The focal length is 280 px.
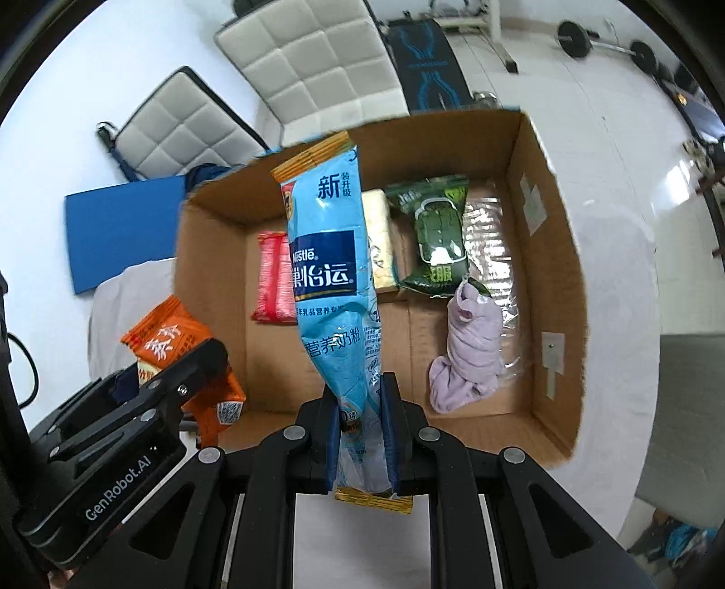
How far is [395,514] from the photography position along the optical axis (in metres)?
0.241

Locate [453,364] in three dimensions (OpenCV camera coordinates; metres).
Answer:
(0.074, 0.045, 0.208)

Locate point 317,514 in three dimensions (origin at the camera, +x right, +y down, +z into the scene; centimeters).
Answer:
(-5.0, 25.2, 26.8)

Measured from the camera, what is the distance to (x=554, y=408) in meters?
0.171

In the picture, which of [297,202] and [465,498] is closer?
[465,498]

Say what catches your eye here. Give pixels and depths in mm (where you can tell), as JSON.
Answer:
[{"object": "box", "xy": [553, 253], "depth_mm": 171}, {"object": "lilac cloth", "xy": [471, 344]}, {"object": "long blue Nestle milk-powder pouch", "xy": [331, 272], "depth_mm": 78}]

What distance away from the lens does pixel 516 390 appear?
0.719ft

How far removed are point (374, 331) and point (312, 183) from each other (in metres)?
0.050

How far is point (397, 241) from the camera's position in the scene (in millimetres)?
256

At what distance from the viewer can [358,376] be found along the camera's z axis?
9.0 cm

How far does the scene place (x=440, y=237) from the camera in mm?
212

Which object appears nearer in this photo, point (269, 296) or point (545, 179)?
point (545, 179)

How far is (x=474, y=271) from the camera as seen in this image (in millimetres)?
236

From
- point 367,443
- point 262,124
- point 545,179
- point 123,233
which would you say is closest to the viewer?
point 367,443

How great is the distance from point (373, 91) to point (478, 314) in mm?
752

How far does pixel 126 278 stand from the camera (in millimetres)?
431

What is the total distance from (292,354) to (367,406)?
20.7cm

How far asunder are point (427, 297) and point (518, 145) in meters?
0.160
